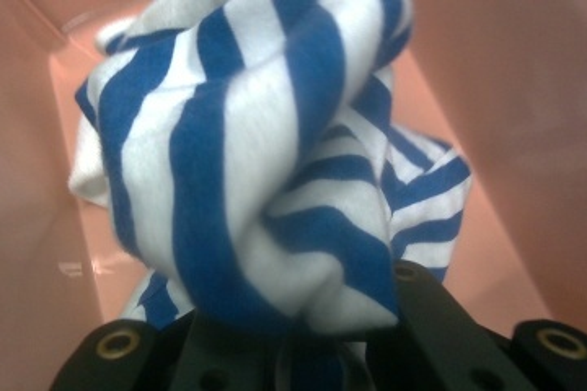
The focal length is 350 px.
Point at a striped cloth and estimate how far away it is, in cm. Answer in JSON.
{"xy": [273, 191], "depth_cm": 6.1}
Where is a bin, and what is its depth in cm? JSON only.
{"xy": [30, 276], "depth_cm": 12.1}
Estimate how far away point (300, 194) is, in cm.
7.0
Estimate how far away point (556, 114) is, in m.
0.114
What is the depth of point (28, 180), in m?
0.135
